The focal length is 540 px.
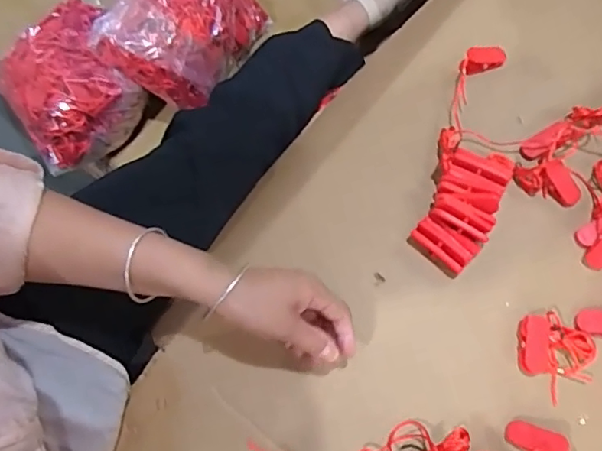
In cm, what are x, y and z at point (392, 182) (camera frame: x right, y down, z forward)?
(9.2, -4.3, 54.9)

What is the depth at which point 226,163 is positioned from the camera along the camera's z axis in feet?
2.058

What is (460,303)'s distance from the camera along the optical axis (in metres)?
0.508

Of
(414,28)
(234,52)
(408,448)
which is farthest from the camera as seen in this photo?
(234,52)

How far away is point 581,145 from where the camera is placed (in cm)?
55.8

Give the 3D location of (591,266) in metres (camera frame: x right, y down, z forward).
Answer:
(0.276, 0.039, 0.510)

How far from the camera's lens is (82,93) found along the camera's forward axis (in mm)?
712

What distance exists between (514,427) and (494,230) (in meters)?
0.182

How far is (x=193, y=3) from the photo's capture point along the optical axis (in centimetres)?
72.2

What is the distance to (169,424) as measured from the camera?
19.67 inches

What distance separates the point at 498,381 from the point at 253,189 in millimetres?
337

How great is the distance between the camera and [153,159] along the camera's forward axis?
2.006ft

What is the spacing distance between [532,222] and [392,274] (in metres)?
0.148

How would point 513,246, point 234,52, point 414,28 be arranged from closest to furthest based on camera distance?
point 513,246 → point 414,28 → point 234,52

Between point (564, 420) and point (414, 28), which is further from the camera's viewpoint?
point (414, 28)

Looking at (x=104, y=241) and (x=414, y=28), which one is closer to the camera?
(x=104, y=241)

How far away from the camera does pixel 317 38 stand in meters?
0.740

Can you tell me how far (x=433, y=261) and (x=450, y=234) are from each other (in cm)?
3.1

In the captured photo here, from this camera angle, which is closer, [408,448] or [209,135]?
[408,448]

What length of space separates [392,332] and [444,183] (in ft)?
0.504

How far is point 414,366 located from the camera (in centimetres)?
49.0

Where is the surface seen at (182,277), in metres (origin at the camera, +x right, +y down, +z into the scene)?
(-0.090, 0.040, 0.415)

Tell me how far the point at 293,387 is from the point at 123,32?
500 millimetres
